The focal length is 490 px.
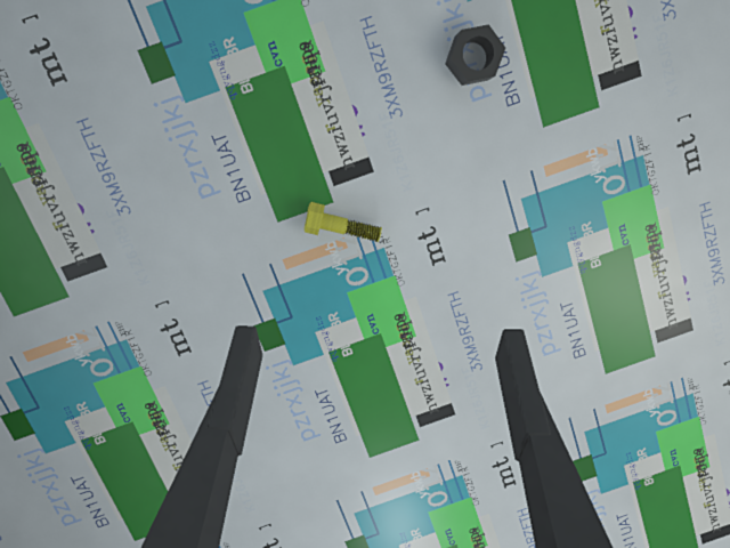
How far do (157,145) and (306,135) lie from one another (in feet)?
0.329

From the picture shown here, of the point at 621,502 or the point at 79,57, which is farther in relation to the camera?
the point at 621,502

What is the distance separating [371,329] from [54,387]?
9.37 inches

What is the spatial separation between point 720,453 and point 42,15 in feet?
1.980

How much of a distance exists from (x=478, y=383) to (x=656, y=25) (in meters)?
0.284

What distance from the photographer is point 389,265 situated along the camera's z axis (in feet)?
1.192

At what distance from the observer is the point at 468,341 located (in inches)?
14.97

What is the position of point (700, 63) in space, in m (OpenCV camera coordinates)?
(0.237, -0.148, 0.348)

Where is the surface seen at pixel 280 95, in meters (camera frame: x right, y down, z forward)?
(-0.057, -0.120, 0.333)

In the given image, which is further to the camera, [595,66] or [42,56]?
[595,66]

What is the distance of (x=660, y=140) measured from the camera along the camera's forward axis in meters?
0.358

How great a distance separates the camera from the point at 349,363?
14.85 inches

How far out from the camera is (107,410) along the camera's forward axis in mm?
372

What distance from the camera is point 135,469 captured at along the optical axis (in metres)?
0.383

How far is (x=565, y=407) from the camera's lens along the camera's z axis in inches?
15.67

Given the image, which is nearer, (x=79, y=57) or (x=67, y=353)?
(x=79, y=57)

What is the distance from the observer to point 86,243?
1.132 ft
